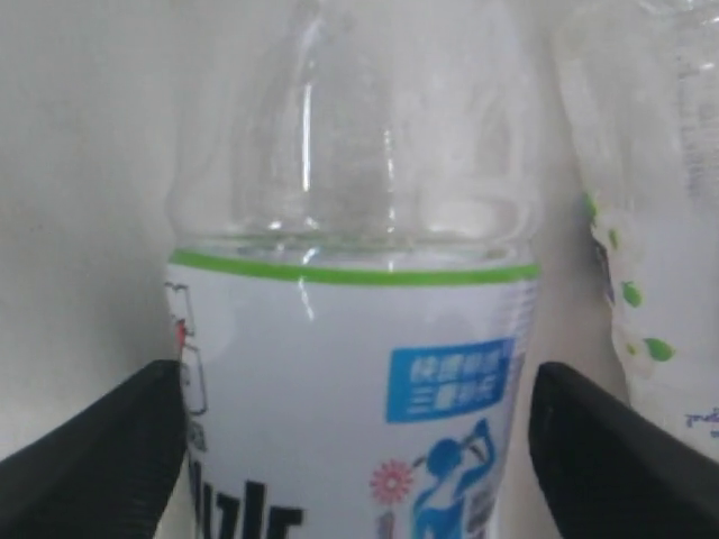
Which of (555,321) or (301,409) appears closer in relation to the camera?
(301,409)

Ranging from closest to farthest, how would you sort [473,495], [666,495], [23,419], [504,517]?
[666,495]
[473,495]
[23,419]
[504,517]

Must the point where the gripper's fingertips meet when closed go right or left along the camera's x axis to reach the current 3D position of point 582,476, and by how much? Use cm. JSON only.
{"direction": "right", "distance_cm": 3.8}

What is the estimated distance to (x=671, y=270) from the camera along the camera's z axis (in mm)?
146

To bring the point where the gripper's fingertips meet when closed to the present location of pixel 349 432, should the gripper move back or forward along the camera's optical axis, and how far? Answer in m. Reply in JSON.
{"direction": "back", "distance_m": 0.036}

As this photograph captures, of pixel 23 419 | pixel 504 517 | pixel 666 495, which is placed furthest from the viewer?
pixel 504 517

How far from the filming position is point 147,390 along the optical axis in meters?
0.100

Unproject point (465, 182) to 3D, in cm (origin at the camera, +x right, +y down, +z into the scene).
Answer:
(3.2, -2.0, 16.3)

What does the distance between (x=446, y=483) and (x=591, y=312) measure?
0.404 feet

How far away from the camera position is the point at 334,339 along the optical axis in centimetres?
8.2

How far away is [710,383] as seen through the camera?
151 millimetres

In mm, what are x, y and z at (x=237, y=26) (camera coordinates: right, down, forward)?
(-29, -53, 132)

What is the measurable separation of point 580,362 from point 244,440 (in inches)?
5.53

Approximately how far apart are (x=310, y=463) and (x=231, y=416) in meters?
0.014

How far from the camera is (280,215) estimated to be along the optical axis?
0.141 m

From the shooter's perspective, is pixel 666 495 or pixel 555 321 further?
pixel 555 321

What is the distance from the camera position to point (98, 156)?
12.1 centimetres

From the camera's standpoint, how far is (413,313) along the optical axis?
8.4 centimetres

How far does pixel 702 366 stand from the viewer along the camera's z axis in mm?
150

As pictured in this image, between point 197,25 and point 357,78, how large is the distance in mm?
42

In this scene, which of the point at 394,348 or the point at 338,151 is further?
the point at 338,151

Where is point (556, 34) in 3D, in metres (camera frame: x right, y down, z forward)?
(0.062, -0.067, 0.173)

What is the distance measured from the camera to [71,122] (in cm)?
11.9

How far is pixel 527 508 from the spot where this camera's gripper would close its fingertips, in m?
0.099

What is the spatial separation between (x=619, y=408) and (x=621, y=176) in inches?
3.20

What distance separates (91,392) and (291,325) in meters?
0.067

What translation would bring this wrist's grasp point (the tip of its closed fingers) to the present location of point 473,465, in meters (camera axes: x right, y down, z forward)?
(0.018, 0.002, -0.028)
